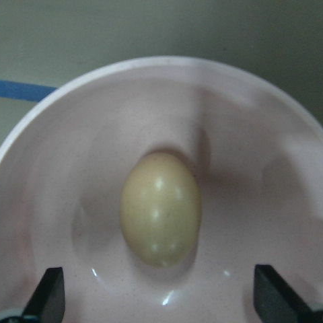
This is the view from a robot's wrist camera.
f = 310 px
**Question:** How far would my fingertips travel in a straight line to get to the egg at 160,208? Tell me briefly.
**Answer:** About 3.6 cm straight-line.

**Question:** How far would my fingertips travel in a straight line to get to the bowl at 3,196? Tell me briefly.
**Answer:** About 8.5 cm straight-line.

